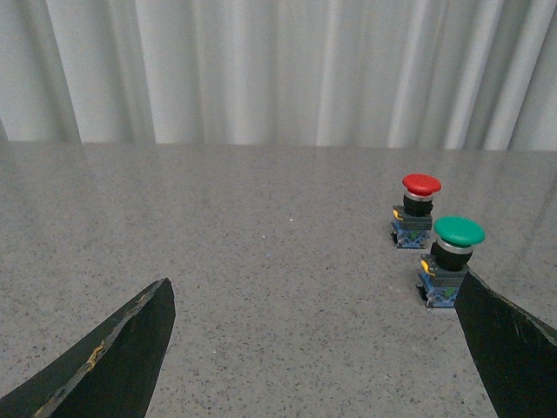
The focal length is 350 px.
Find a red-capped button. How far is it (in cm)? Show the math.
Pixel: (422, 185)
Edges: (403, 185), (440, 185)
Apparent span = 440 - 403 = 37 px
Actual span ~ 3.6 cm
Distance from the camera = focal length * actual span / apparent span = 350 * 3.6 / 37 = 34.1 cm
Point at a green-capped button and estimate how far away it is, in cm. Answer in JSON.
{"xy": [459, 231], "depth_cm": 27.2}
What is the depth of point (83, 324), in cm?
28.1
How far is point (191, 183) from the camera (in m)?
0.517
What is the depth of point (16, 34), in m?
0.598
